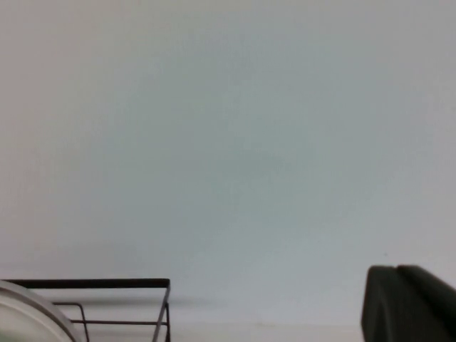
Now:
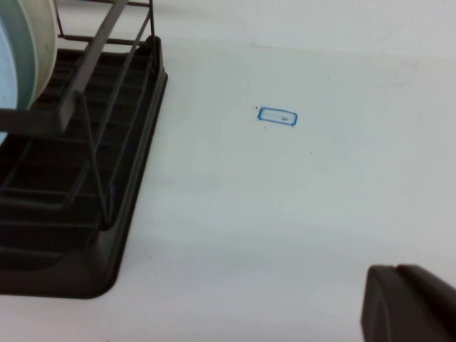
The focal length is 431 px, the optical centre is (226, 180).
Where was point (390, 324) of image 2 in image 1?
on the gripper
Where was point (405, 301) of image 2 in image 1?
on the gripper
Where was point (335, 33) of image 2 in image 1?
[341, 316]
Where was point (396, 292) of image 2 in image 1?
on the gripper
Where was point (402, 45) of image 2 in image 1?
hidden
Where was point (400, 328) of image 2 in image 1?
on the gripper
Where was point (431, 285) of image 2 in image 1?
on the gripper
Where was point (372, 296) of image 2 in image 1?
on the gripper
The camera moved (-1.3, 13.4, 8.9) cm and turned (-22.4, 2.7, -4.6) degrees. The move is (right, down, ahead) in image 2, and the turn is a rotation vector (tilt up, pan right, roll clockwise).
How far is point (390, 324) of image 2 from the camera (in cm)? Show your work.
In image 1: it moves with the camera, so can't triangulate
Estimated depth ~ 9.1 cm
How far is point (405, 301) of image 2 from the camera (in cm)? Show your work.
In image 1: it moves with the camera, so can't triangulate
Estimated depth ~ 9.4 cm
